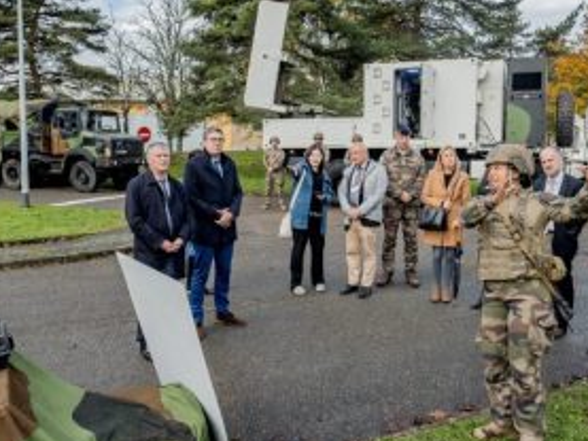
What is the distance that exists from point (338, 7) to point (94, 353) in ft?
68.6

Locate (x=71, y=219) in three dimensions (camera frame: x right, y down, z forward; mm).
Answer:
(-4392, -31, 12355)

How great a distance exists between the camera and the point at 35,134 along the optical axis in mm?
19485

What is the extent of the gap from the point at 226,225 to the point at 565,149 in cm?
1399

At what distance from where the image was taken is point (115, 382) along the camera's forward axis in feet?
15.2

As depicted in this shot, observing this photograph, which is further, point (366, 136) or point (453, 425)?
point (366, 136)

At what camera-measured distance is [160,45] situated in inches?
1358

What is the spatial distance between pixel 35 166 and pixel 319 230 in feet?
51.0

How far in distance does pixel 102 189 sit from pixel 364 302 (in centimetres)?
1490

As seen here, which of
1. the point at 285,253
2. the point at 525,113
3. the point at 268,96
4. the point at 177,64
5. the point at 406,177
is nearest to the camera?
the point at 406,177

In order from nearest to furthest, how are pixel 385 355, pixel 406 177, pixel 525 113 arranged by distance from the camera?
pixel 385 355 < pixel 406 177 < pixel 525 113

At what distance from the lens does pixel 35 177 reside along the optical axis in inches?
841

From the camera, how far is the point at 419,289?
7566mm

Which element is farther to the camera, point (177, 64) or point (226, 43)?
point (177, 64)

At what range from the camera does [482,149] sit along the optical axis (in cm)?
1604

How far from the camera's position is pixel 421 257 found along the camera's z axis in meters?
9.65

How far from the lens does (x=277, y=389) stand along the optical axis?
14.8ft

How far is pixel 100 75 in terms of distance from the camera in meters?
29.0

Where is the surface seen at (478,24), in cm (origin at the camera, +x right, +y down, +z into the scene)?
(774, -822, 2567)

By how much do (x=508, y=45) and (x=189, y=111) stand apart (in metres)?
13.7

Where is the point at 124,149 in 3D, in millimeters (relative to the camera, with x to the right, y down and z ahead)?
(-5133, -2171, 18903)

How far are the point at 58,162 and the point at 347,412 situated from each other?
17.4m
